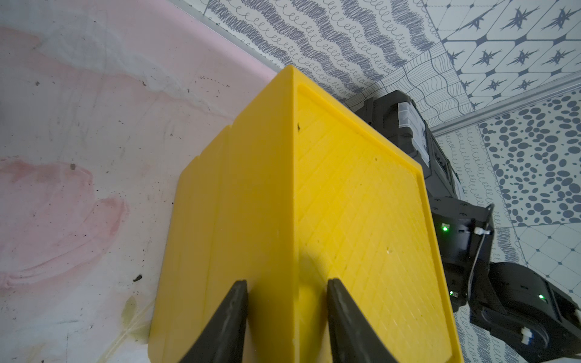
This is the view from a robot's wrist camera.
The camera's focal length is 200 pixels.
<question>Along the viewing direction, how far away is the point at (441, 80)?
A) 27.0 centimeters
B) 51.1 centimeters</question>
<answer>B) 51.1 centimeters</answer>
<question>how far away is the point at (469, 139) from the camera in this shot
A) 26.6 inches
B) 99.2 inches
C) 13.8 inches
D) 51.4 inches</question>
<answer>A) 26.6 inches</answer>
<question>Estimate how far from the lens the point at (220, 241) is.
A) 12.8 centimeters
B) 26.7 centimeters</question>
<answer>A) 12.8 centimeters</answer>
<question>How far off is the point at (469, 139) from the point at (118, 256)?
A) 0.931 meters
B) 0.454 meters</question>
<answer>A) 0.931 meters</answer>
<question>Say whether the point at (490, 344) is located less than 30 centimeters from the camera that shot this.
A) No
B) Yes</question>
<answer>A) No</answer>
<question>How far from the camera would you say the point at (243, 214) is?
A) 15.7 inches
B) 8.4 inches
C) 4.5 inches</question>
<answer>C) 4.5 inches</answer>
